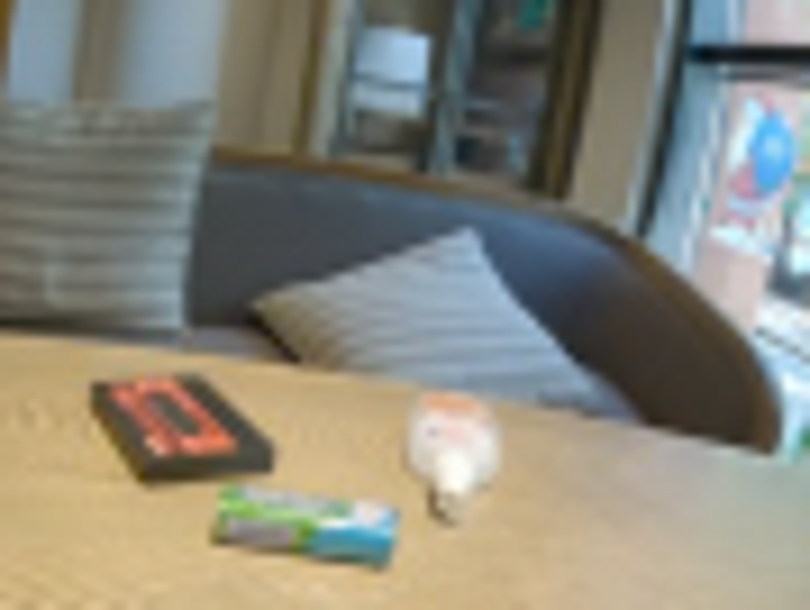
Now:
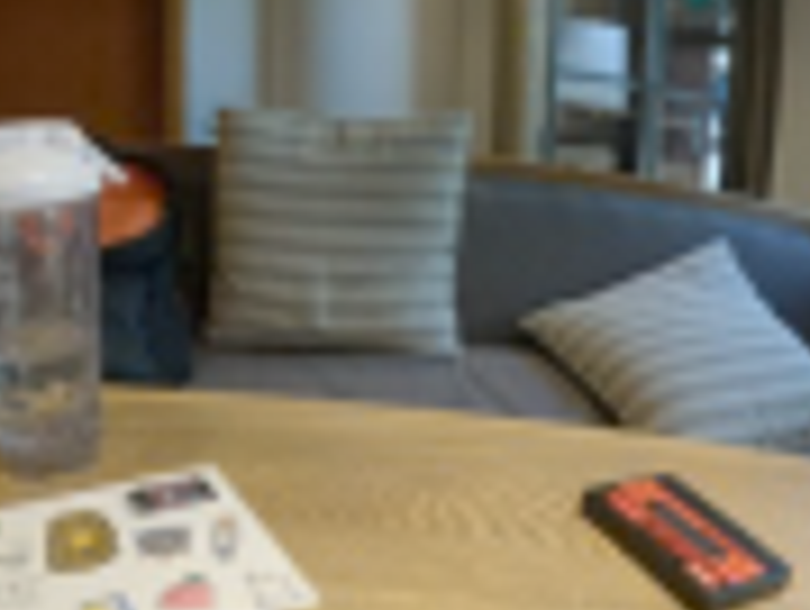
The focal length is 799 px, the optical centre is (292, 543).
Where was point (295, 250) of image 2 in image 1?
[33, 229]
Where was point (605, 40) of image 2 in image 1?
[409, 49]
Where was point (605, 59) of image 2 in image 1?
[408, 67]
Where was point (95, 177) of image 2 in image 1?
out of view
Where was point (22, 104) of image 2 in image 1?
out of view
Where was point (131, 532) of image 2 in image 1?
out of view
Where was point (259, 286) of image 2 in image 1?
out of view
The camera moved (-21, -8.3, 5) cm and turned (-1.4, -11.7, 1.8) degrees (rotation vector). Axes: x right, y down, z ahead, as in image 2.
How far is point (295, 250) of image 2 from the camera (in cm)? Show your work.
In image 1: (33, 229)
Lens distortion: too large to triangulate
Depth by eye ≈ 128.2 cm
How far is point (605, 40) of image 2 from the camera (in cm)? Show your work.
In image 1: (409, 49)
Lens distortion: too large to triangulate
Depth by eye ≈ 187.9 cm
